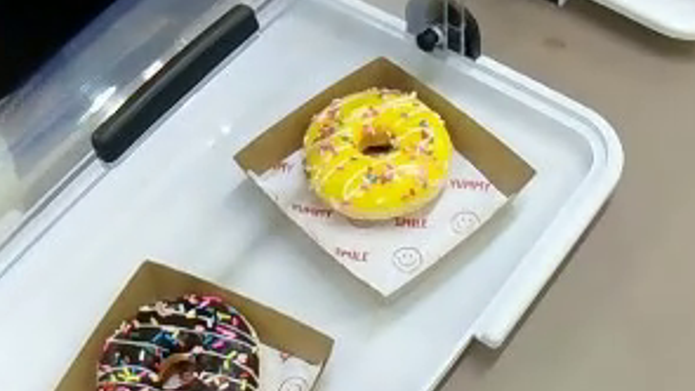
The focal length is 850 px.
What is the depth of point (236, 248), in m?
0.52
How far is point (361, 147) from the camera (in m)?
0.53
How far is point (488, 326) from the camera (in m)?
0.47
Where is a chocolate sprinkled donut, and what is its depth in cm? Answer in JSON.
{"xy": [177, 378], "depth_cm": 44.6}
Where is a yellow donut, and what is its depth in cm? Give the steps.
Location: (375, 147)
Edges: (305, 155), (448, 155)
Apparent size = 448 − 305 = 143 px
Real size ≈ 8.9 cm
Depth = focal length × real size / apparent size = 850 × 8.9 / 143 = 52.9 cm
